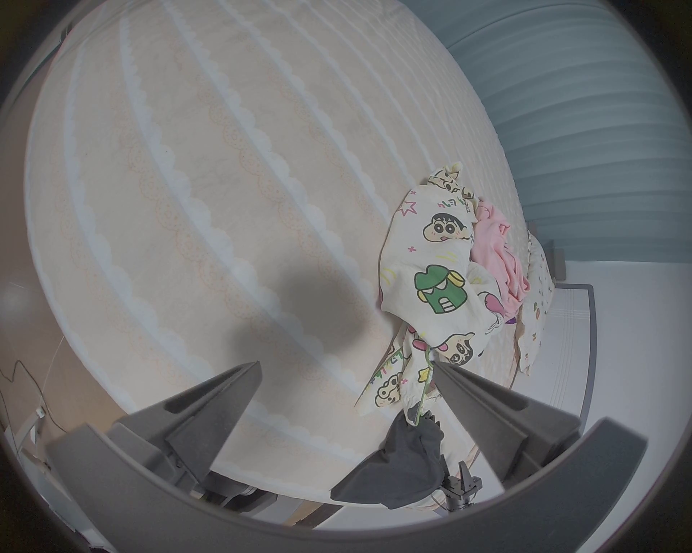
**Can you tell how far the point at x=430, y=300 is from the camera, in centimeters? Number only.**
14.9

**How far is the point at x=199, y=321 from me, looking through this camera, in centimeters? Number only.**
11.2

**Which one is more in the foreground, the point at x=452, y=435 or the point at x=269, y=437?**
point at x=269, y=437

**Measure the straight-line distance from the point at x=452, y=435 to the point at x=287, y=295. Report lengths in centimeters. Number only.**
56.0

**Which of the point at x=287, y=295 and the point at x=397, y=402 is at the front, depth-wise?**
point at x=287, y=295

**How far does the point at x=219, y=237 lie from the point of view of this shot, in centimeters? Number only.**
12.0

